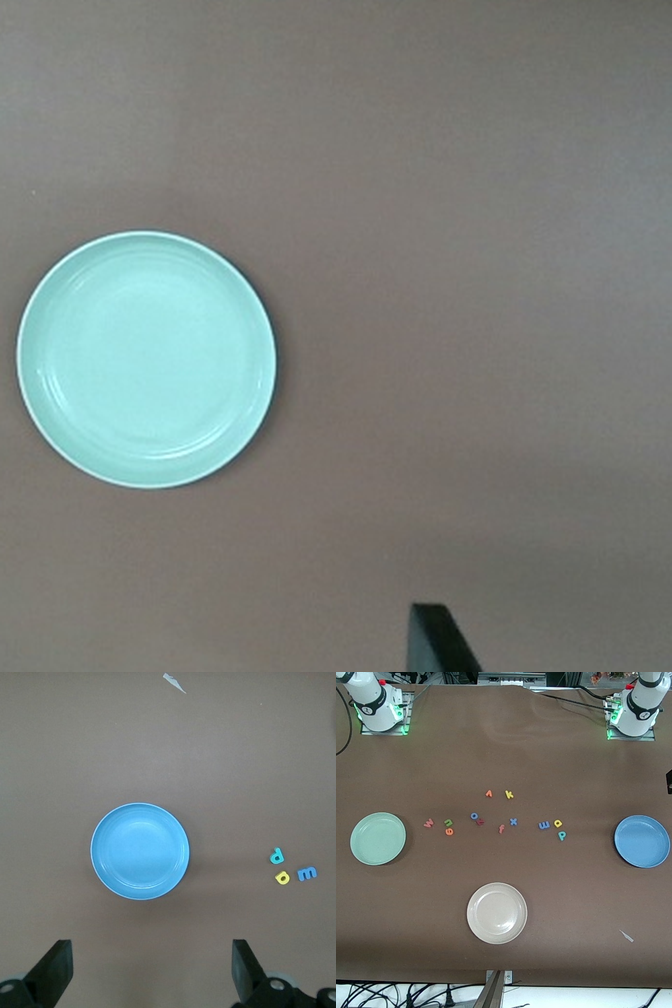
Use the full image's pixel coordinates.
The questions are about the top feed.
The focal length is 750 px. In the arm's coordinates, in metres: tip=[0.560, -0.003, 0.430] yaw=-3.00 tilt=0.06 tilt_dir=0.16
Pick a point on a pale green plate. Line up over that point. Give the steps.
Pale green plate: pixel (146, 358)
Going straight down, the gripper lands at: (259, 361)
Offset right in the image ≈ -0.089 m
Offset up in the image ≈ 0.002 m
Image right, in the arm's axes = (cos(yaw), sin(yaw)) = (cos(-3.00), sin(-3.00)) = (-0.990, -0.141)
Image up, in the arm's axes = (-sin(yaw), cos(yaw)) = (0.141, -0.990)
Move = offset right × image right + offset up × image up = -0.089 × (-0.990, -0.141) + 0.002 × (0.141, -0.990) = (0.088, 0.011) m
New position = tip + move = (0.560, -0.003) + (0.088, 0.011) = (0.648, 0.008) m
Length of the move = √(0.088² + 0.011²) = 0.089 m
Lined up before moving (within 0.02 m)? 0.089 ≥ 0.02, so no
